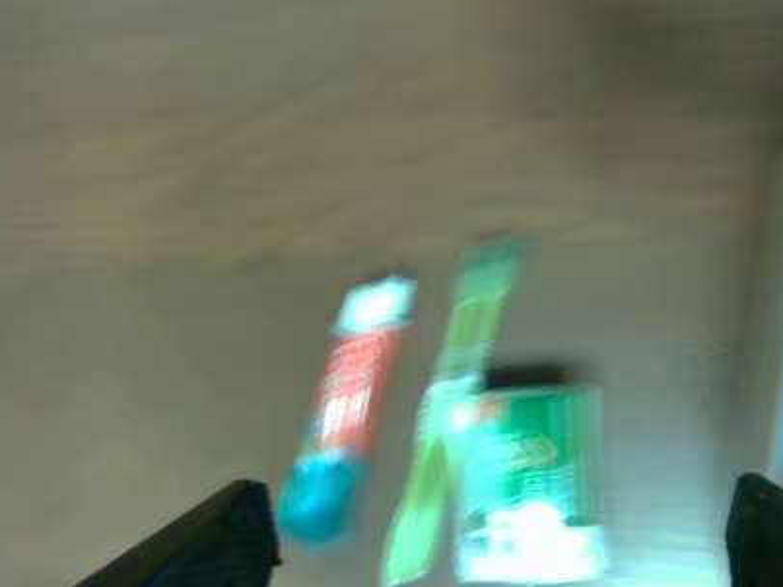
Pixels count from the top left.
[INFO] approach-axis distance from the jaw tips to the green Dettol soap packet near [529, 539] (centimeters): 13.9
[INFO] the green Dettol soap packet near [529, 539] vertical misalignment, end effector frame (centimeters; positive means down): 16.0
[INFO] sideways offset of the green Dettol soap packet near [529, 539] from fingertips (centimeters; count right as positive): 2.2
